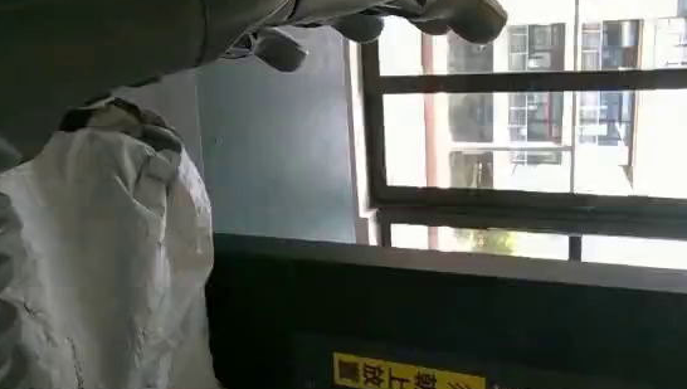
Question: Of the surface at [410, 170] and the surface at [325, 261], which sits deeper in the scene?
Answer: The surface at [410, 170]

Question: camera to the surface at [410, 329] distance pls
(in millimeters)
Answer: 300 millimeters

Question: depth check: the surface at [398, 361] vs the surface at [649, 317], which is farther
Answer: The surface at [398, 361]

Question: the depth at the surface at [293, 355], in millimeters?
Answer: 335 millimeters

